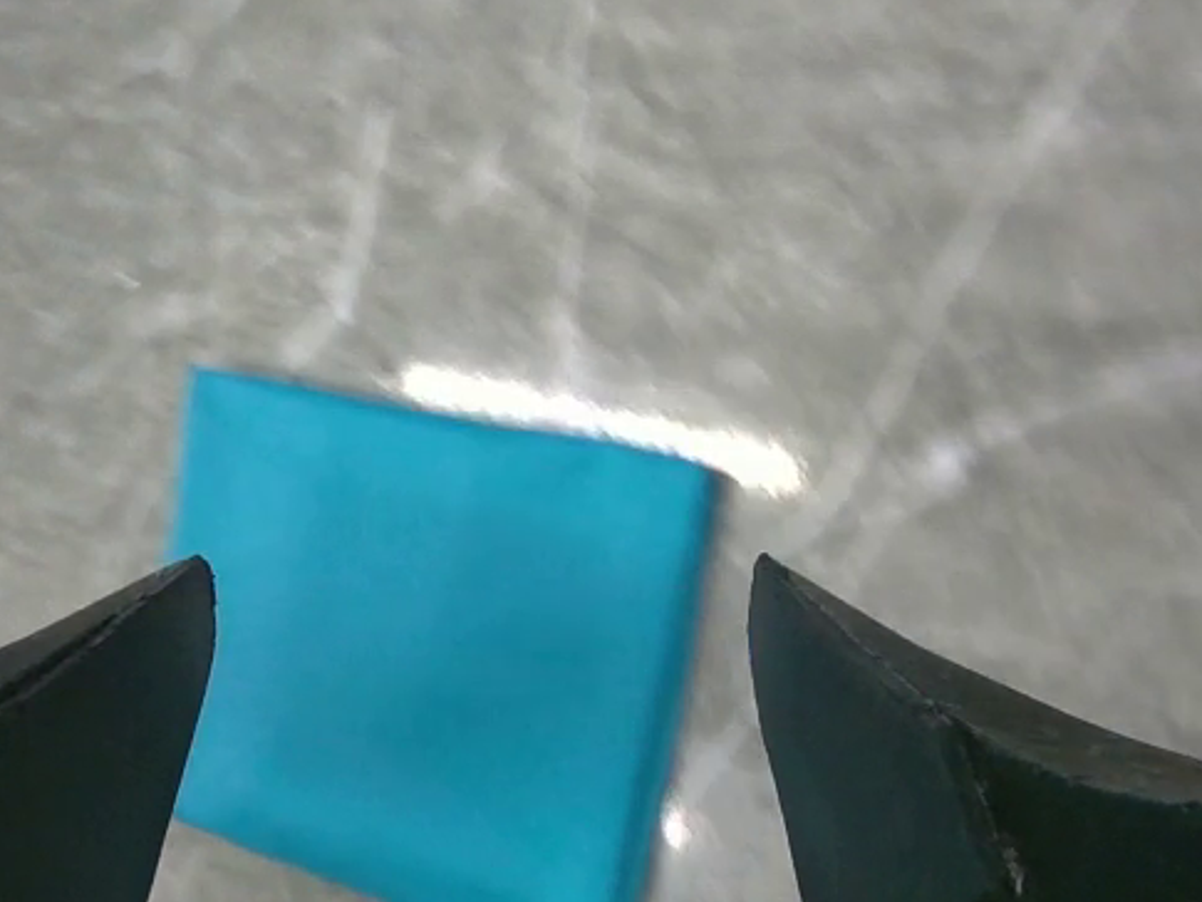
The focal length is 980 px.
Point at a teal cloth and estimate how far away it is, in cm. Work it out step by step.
Position in the image: (459, 600)
Endpoints: (372, 896), (460, 421)
Apparent size = sqrt((460 - 372)^2 + (896 - 421)^2) = 483 px
Real size: about 19.8 cm
Depth = focal length * real size / apparent size = 980 * 19.8 / 483 = 40.2 cm
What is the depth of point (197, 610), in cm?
14.6
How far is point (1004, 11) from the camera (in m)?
0.34
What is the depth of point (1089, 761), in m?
0.07
